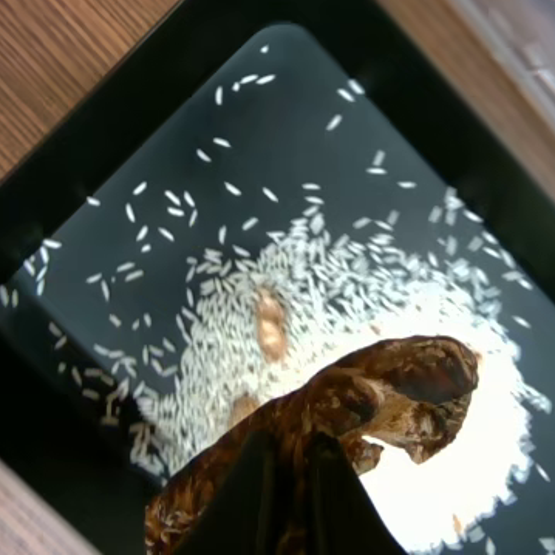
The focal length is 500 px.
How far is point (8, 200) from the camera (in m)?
0.162
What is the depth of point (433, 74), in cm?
16.0
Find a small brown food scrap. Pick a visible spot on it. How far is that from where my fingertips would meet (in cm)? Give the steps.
Where the fingertips would meet: at (287, 456), depth ≈ 9.5 cm
Small brown food scrap: at (271, 337), depth ≈ 19.5 cm
Forward = object depth - fingertip depth = 19.5 - 9.5 = 10.0 cm
Right of the fingertips ≈ -0.7 cm
Down from the fingertips ≈ -1.1 cm
Total distance = √(forward² + right² + down²) = √(10.0² + (-0.7)² + (-1.1)²) = 10.1 cm
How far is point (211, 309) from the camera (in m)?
0.194
